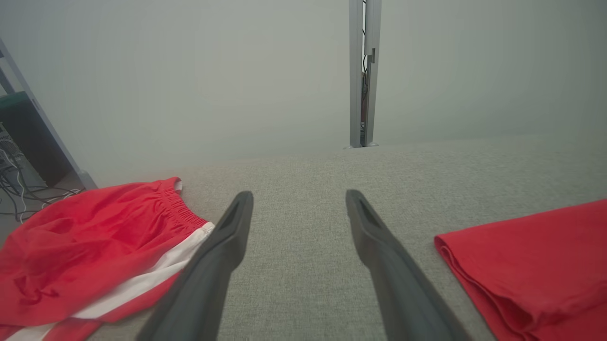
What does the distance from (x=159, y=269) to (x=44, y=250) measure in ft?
0.356

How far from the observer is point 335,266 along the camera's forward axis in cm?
20.3

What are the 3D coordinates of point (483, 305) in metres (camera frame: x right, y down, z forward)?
(0.126, 0.089, 0.157)

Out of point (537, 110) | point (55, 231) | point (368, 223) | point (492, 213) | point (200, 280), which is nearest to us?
point (200, 280)

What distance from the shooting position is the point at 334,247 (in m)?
0.220

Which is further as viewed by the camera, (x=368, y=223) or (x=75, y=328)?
(x=75, y=328)

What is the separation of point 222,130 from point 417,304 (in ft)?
2.347

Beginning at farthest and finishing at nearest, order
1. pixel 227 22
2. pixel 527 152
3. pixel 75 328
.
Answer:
pixel 227 22 > pixel 527 152 > pixel 75 328

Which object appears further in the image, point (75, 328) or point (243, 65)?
point (243, 65)

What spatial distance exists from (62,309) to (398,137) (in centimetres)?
74.1

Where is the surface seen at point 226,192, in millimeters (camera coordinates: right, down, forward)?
(-108, 18, 330)

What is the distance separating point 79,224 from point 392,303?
0.400 metres

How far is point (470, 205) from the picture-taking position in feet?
0.801

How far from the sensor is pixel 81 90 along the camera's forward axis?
64.2 cm

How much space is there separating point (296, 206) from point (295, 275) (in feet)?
0.306

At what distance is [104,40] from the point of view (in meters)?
0.570

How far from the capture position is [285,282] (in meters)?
0.196

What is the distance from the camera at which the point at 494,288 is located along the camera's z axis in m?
0.153

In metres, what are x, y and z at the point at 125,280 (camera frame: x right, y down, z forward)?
(-0.147, 0.084, 0.187)

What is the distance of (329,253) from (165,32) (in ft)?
2.173

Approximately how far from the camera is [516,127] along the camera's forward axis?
0.649 meters

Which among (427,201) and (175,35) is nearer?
(427,201)

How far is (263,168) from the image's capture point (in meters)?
0.391
